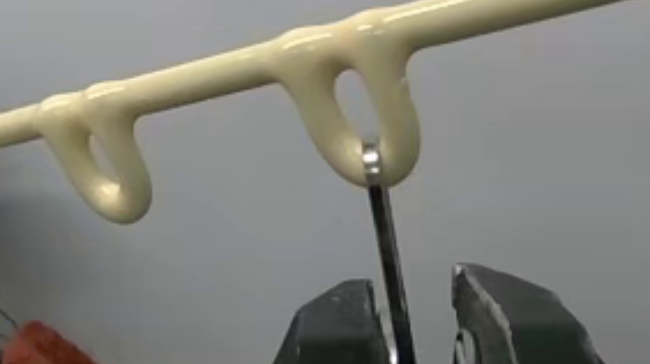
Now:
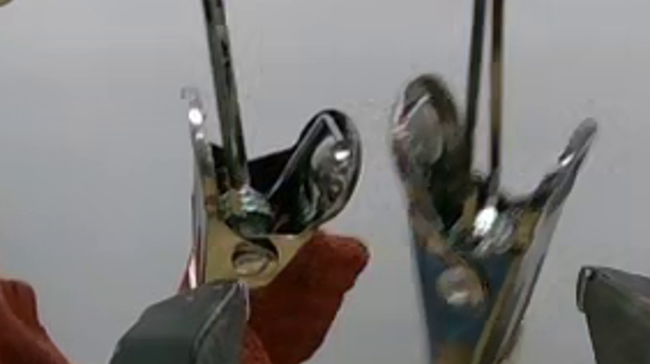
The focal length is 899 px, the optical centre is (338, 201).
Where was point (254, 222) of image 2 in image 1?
moved
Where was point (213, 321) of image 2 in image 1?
on the gripper
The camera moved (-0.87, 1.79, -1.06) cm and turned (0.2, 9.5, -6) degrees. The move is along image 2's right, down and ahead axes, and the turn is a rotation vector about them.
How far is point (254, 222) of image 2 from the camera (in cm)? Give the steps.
In image 1: it moved, so can't triangulate
Estimated depth ≈ 16.6 cm
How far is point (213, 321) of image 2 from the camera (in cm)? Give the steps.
In image 1: it moves with the camera, so can't triangulate
Estimated depth ≈ 8.7 cm
